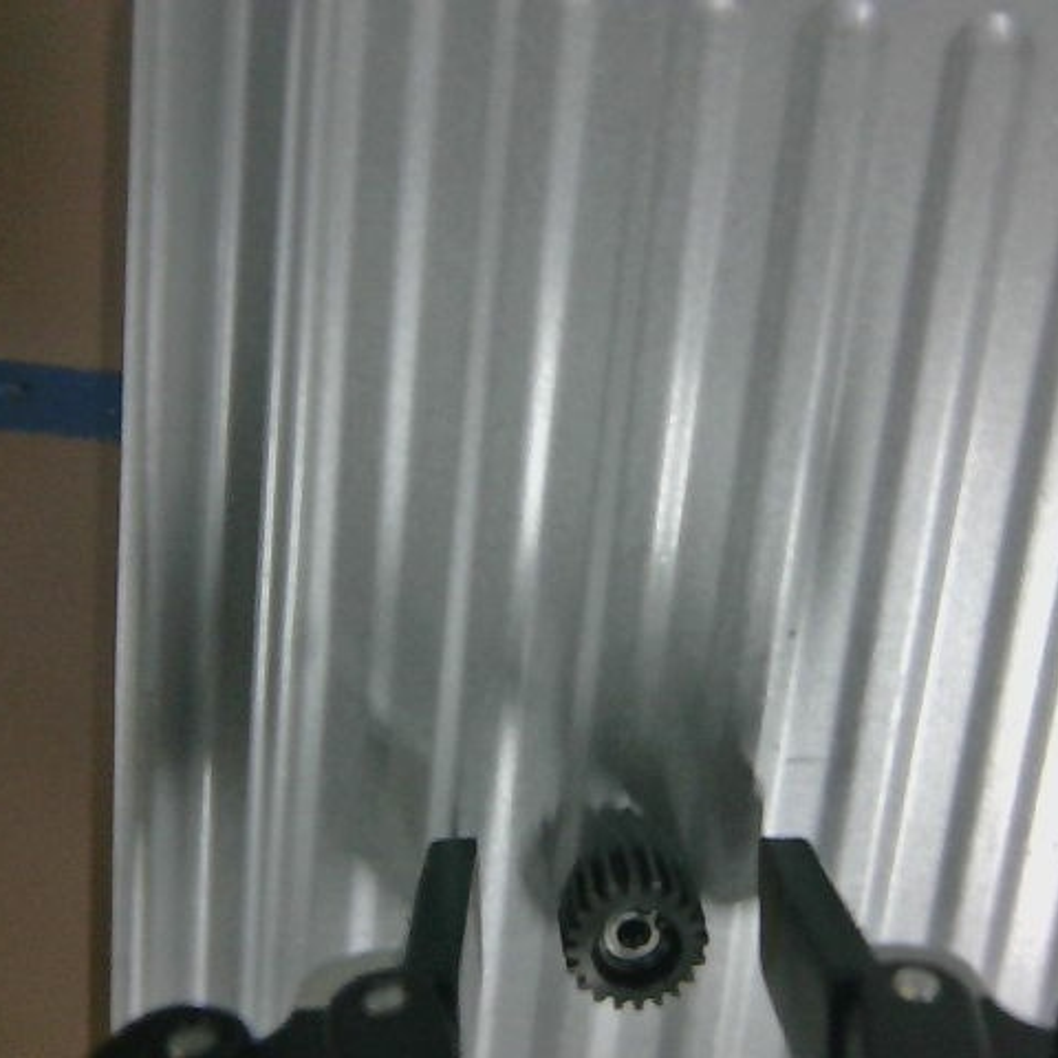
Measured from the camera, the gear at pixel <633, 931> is 15.4 centimeters away.
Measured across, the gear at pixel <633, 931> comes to 2.1 centimeters.
